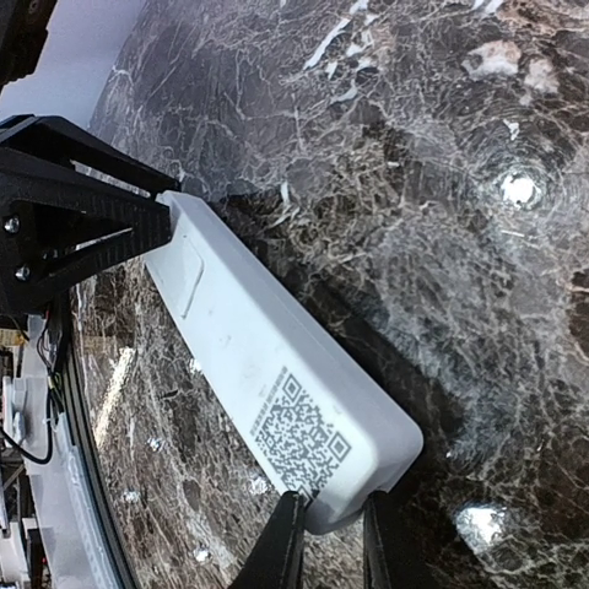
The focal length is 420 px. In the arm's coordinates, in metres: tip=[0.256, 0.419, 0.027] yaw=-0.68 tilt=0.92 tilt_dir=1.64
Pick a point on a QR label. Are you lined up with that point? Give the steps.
QR label: at (303, 447)
Spot straight below the gripper: (335, 508)
Offset right in the picture ≈ -0.005 m
Offset up in the picture ≈ 0.016 m
Picture right, in the arm's axes = (cos(yaw), sin(yaw)) = (cos(-0.68), sin(-0.68)) = (0.778, -0.629)
Picture up, in the arm's axes = (-sin(yaw), cos(yaw)) = (0.629, 0.778)
Move = offset right · picture right + offset up · picture up = -0.005 · (0.778, -0.629) + 0.016 · (0.629, 0.778) = (0.006, 0.016) m
New position = tip + move = (0.256, 0.419) + (0.006, 0.016) = (0.262, 0.435) m
Length of the move = √(0.006² + 0.016²) = 0.017 m
Lined up (within 0.02 m)? 0.017 < 0.02, so yes
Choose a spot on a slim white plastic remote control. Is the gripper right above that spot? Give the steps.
Slim white plastic remote control: at (328, 436)
Spot straight below the gripper: (335, 508)
Offset right in the picture ≈ 0.003 m
Offset up in the picture ≈ 0.020 m
Picture right, in the arm's axes = (cos(yaw), sin(yaw)) = (cos(-0.68), sin(-0.68)) = (0.778, -0.629)
Picture up, in the arm's axes = (-sin(yaw), cos(yaw)) = (0.629, 0.778)
Move = offset right · picture right + offset up · picture up = 0.003 · (0.778, -0.629) + 0.020 · (0.629, 0.778) = (0.015, 0.014) m
New position = tip + move = (0.256, 0.419) + (0.015, 0.014) = (0.271, 0.433) m
Length of the move = √(0.015² + 0.014²) = 0.021 m
Lined up (within 0.02 m)? 0.021 ≥ 0.02, so no
